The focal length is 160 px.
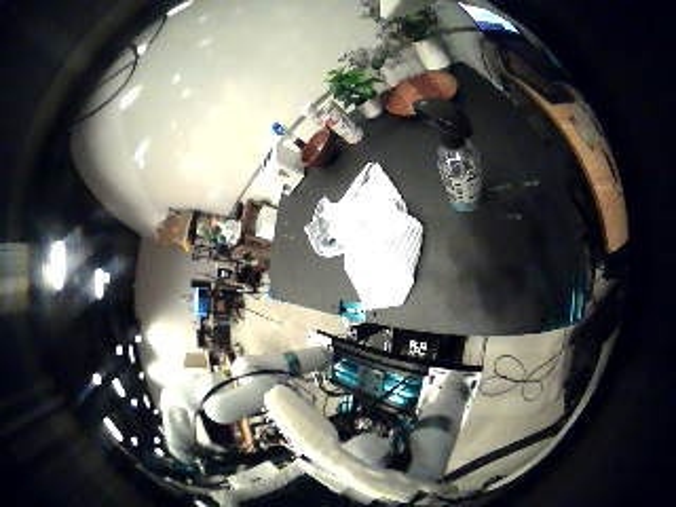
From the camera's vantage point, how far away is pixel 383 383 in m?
0.37

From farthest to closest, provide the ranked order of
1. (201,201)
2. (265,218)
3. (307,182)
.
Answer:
(201,201)
(265,218)
(307,182)

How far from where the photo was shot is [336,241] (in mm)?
473

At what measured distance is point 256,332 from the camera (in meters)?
2.81

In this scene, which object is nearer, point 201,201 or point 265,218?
point 265,218

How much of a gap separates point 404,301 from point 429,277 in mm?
73

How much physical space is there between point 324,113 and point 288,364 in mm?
827

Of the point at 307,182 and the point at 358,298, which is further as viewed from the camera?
the point at 307,182

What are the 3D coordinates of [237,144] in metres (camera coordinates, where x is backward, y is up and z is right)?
(-0.846, 0.720, -0.669)

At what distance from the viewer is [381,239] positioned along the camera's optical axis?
0.31 m

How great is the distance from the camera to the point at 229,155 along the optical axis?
931mm

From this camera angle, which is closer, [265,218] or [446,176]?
[446,176]

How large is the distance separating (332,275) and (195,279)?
213.38 inches

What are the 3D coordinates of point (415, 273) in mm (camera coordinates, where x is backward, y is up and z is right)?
(-320, -49, 169)

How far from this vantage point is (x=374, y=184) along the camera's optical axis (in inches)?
16.82

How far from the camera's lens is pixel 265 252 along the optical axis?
5.352 ft

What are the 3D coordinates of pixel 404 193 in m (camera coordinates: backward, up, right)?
(-0.372, 0.145, 0.172)

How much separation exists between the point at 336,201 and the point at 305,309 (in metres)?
1.62

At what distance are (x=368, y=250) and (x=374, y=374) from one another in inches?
14.98

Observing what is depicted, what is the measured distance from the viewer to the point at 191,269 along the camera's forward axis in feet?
12.61

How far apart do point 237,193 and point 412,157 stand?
1.65 metres

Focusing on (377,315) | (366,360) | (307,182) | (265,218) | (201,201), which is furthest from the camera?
(201,201)

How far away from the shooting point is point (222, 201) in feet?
5.13
